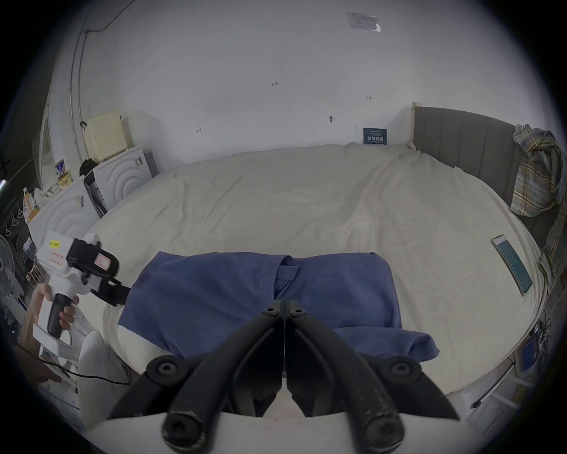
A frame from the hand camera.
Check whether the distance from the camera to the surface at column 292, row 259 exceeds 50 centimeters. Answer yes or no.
no

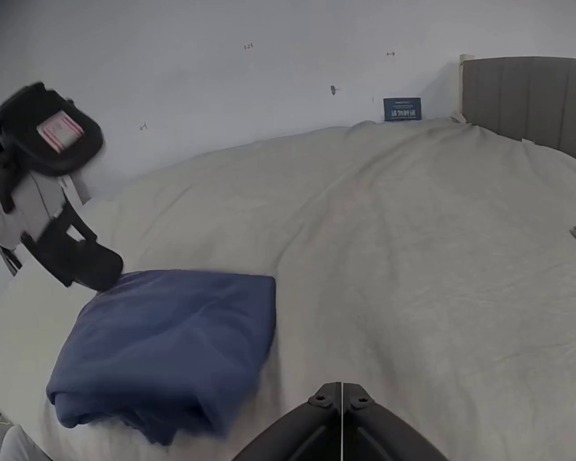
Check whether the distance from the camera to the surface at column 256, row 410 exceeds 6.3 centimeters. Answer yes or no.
yes

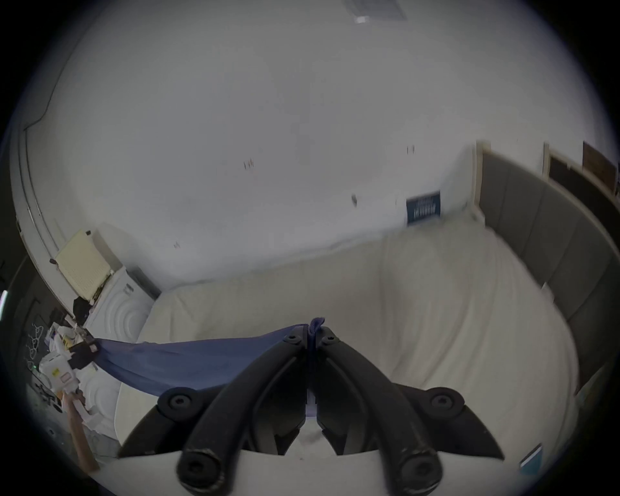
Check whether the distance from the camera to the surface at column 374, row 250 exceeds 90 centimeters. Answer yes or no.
no

